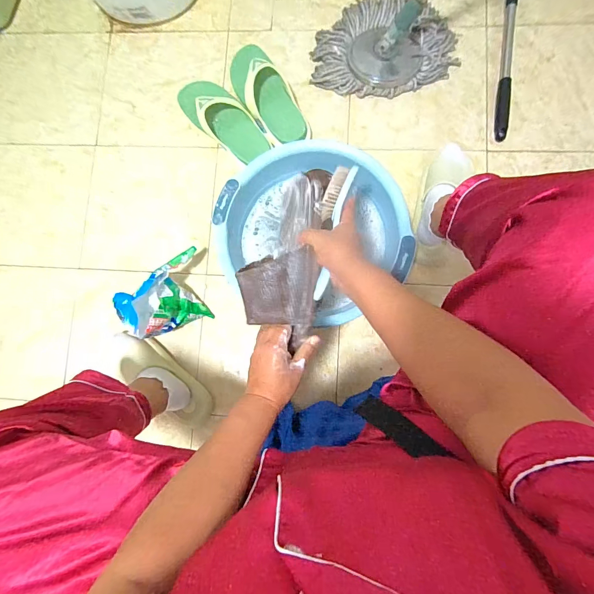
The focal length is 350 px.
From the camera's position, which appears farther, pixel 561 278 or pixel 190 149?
pixel 190 149

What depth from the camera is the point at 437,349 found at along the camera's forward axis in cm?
33.0

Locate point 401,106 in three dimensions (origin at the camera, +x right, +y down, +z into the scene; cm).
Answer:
(24.3, -44.5, 80.9)

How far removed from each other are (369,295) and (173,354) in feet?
1.797

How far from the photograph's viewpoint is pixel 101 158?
860 millimetres

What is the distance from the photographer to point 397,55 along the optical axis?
2.553 feet

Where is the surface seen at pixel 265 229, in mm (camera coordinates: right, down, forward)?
(-69, -147, 753)

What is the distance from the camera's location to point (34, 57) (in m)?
0.882

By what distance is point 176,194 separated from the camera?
2.825 feet

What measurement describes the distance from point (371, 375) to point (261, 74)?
0.707 metres

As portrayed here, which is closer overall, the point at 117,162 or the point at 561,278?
the point at 561,278

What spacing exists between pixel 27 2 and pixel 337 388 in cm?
127.7

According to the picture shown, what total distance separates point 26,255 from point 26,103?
1.303ft

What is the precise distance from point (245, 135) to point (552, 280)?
70.6cm

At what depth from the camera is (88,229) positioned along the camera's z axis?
85.9cm

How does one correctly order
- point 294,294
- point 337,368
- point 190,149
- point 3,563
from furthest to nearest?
point 190,149 > point 337,368 > point 294,294 > point 3,563

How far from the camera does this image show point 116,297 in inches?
27.80

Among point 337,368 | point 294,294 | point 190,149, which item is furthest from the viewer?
point 190,149

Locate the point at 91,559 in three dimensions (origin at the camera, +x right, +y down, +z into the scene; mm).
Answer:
(-187, 239, 316)

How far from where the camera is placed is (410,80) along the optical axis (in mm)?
792

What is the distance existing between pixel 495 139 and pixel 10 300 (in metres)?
1.232

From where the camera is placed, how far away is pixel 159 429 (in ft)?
2.461
